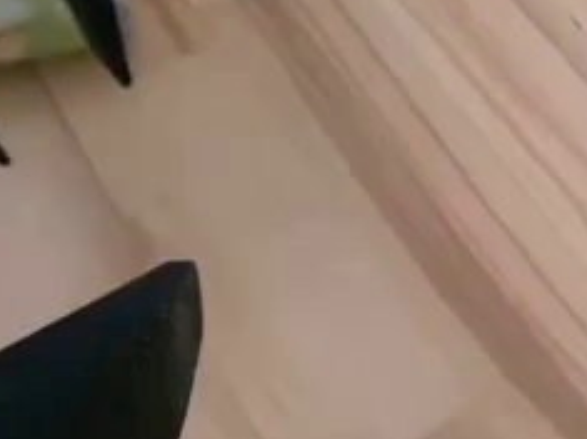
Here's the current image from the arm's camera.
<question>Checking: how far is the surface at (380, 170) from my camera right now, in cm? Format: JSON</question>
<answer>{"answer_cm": 43.9}</answer>
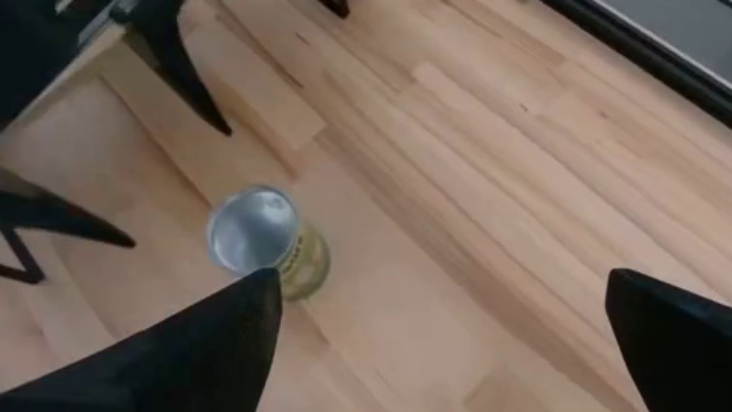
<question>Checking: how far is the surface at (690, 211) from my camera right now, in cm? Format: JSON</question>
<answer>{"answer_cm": 40.3}</answer>
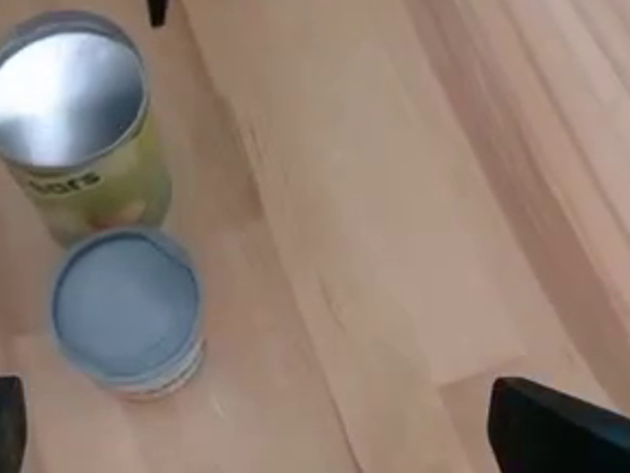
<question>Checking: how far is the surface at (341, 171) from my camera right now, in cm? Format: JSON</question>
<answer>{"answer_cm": 36.4}</answer>
